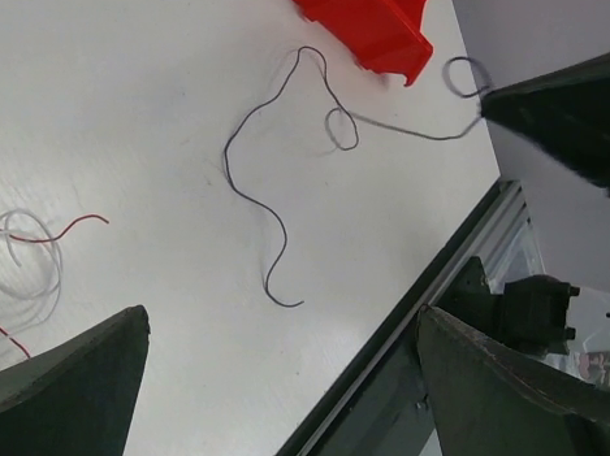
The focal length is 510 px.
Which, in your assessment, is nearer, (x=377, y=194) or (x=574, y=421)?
(x=574, y=421)

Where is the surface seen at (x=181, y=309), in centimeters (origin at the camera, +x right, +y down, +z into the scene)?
(-9.3, 6.1, 37.6)

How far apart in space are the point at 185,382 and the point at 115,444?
269mm

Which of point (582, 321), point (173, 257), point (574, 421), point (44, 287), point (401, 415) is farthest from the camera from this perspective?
point (401, 415)

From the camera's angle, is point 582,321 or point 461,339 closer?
point 461,339

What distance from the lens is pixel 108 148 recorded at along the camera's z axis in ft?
1.130

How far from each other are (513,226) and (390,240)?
0.334 meters

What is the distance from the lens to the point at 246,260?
0.425 m

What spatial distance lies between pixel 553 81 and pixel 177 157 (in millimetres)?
252

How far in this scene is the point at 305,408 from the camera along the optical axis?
1.520 feet

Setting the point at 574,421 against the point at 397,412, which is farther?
the point at 397,412

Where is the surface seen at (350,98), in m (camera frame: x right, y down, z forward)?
(0.047, -0.135, 0.541)

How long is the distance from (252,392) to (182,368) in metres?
0.075

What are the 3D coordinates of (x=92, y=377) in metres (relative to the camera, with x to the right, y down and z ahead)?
(-0.045, 0.032, 0.104)

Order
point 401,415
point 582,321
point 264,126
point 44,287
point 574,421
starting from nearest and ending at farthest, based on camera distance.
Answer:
point 574,421, point 44,287, point 264,126, point 582,321, point 401,415

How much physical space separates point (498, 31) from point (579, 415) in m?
0.789

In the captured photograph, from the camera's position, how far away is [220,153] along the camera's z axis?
0.414 metres

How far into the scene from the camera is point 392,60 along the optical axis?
0.538m

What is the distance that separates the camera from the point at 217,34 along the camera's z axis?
421 millimetres

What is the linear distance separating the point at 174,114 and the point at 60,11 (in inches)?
3.88

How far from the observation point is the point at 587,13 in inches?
27.04

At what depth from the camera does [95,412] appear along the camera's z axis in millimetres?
105

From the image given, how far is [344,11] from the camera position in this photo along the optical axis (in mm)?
484
